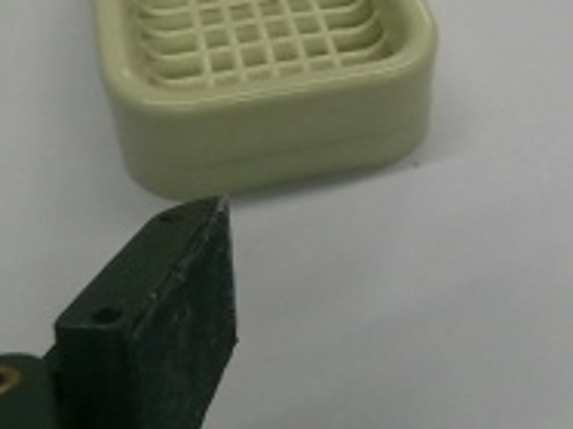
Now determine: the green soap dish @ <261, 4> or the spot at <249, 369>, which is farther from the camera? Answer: The green soap dish @ <261, 4>.
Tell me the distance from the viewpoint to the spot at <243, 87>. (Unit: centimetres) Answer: 15.8 centimetres.
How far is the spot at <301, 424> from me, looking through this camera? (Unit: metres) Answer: 0.144 metres.
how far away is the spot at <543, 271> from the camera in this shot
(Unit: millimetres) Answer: 162 millimetres.
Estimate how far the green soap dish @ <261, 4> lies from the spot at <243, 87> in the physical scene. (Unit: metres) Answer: 0.053 metres.
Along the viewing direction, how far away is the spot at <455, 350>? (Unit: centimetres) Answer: 15.1 centimetres.
